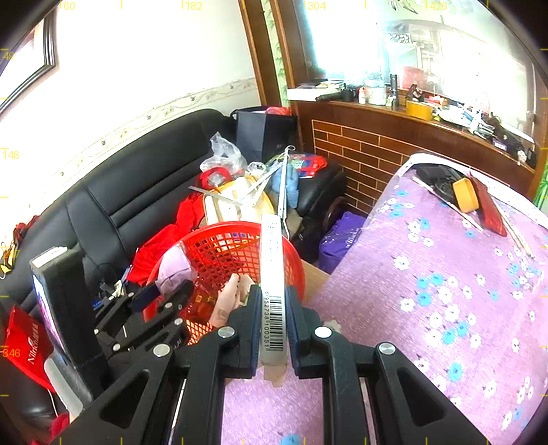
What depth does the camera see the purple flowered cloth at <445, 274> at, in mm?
~214 mm
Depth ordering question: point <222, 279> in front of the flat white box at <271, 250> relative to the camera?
no
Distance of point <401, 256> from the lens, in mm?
~251 mm
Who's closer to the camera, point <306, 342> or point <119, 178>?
point <306, 342>
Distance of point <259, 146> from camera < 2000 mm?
yes
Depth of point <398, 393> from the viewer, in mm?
~39 mm
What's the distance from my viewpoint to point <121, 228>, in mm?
~792 mm
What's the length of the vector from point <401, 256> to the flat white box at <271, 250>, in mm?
~219 mm
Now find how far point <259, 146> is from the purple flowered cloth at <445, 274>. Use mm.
~941 mm
